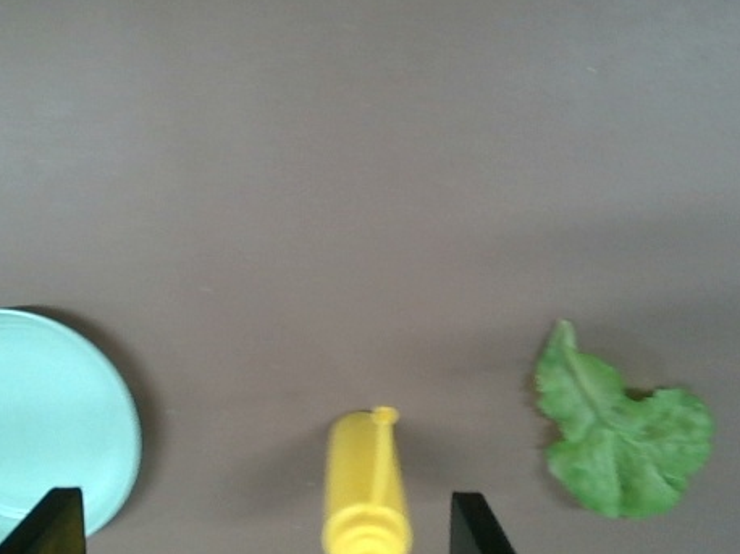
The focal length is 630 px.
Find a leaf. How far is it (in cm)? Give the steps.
Position in the image: (627, 454)
Edges: (538, 391), (687, 478)
Span in pixels = √((687 - 538)² + (478 - 391)²) = 173 px
True span ≈ 13.6 cm
Distance from the camera = focal length · true span / span in pixels = 630 · 13.6 / 173 = 49.5 cm
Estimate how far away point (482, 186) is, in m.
0.45
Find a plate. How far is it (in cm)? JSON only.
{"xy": [4, 406], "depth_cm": 48.8}
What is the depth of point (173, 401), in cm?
48.7
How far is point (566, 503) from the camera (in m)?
0.49
